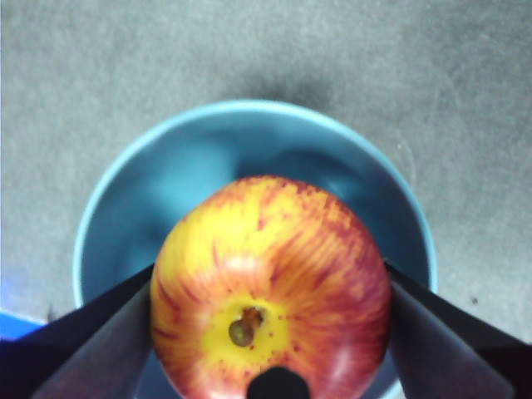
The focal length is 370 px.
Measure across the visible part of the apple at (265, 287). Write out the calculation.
True size ≈ 6.4 cm
Edges: (150, 287), (390, 287)
Size in the image = 390 − 150 = 240 px
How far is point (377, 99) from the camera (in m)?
0.171
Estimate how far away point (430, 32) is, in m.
0.167
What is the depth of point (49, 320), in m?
0.192
